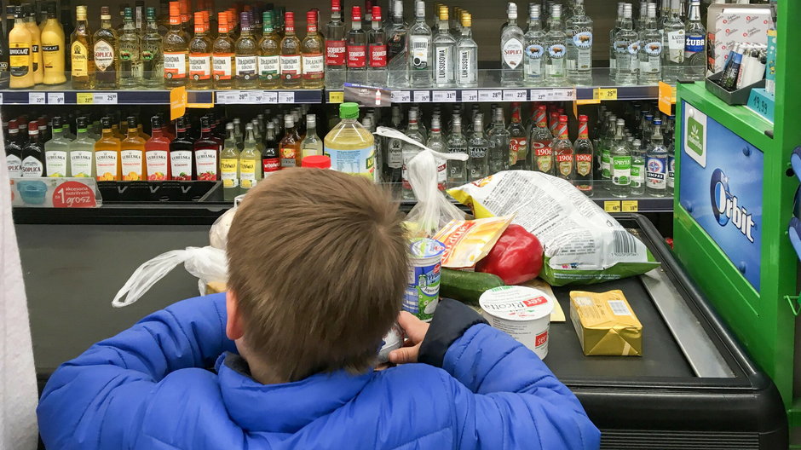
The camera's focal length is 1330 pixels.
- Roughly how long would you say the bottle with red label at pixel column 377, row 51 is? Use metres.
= 0.24
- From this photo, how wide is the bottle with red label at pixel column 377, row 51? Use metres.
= 0.06
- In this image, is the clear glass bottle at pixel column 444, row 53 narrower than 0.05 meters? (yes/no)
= no
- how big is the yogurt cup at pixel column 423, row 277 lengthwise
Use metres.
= 0.12
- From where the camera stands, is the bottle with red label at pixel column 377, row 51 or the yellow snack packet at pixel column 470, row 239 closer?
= yellow snack packet
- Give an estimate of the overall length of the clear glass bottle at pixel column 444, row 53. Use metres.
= 0.24
